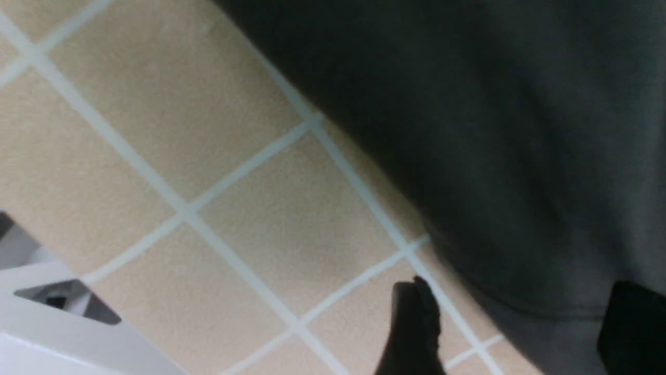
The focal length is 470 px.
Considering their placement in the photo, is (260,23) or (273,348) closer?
(260,23)

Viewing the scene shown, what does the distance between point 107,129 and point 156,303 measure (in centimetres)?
5.7

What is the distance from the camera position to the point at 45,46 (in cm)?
11.2

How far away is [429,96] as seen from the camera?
0.421 ft

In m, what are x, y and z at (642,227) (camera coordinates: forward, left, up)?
(0.157, -0.099, -0.010)

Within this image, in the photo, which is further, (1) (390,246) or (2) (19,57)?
(1) (390,246)

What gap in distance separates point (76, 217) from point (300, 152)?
0.212 feet

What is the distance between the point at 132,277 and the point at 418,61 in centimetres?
10.4

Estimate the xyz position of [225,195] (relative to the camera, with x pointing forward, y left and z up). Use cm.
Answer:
(13.5, 3.3, 0.0)

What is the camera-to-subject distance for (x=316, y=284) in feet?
0.50

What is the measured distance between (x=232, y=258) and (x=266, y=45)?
0.06 m

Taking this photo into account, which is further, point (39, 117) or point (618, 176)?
point (618, 176)

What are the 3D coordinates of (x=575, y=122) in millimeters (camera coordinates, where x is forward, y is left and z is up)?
(138, -68, 21)

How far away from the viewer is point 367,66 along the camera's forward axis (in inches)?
4.83

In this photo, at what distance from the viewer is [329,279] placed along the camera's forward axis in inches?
5.97

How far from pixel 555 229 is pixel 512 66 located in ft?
0.19

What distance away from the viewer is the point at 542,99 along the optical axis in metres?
0.13

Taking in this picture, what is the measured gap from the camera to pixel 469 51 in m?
0.13

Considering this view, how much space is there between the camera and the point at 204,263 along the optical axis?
144mm

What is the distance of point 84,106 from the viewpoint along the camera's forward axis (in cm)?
11.9

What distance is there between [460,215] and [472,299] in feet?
0.12
